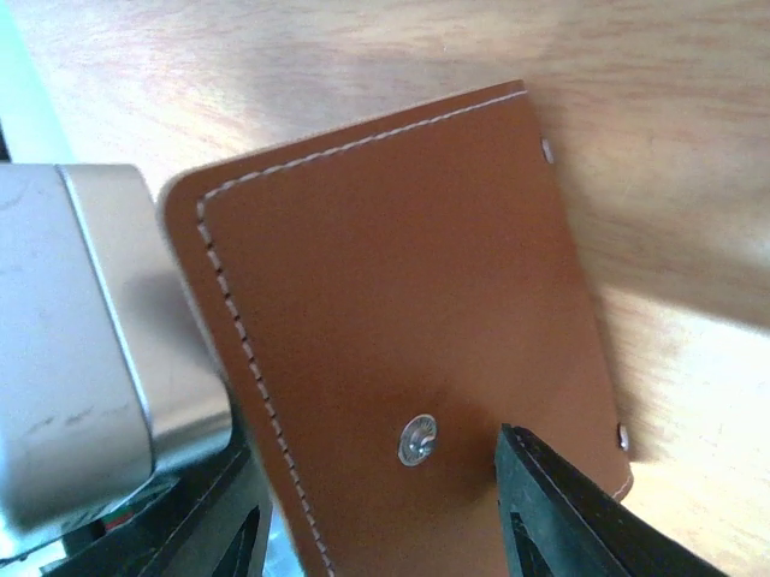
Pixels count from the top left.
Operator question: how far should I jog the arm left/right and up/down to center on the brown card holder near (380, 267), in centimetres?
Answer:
0.1 cm left, 4.0 cm up
